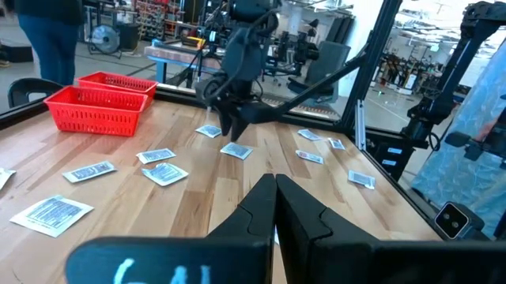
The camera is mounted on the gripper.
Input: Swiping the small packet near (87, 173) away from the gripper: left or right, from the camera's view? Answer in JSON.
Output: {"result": "left"}
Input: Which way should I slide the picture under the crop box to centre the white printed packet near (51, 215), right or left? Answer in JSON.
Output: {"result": "right"}
